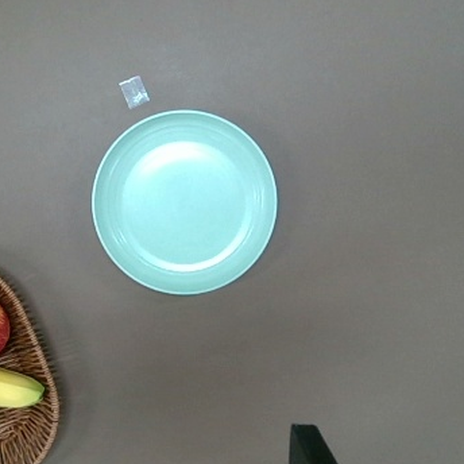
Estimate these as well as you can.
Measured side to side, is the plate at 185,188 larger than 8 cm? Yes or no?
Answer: yes
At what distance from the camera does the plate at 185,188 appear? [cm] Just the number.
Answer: 57.9
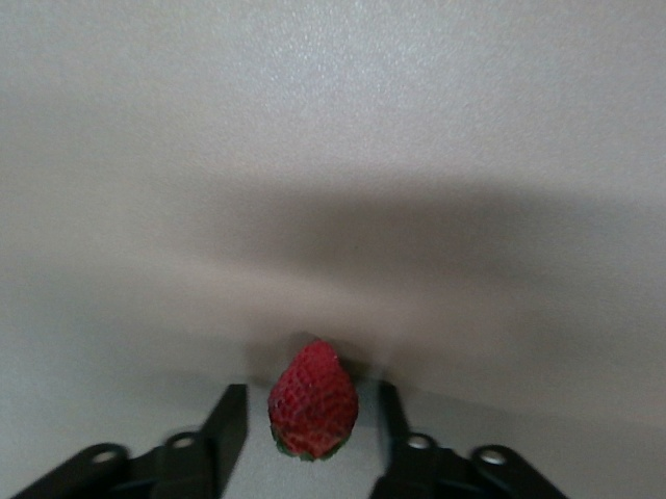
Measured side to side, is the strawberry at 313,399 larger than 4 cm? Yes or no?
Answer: no
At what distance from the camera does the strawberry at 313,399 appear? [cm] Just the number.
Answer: 13.0
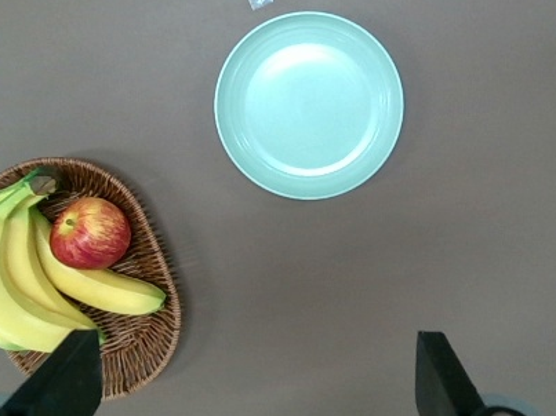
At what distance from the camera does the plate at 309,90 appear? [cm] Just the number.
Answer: 58.0
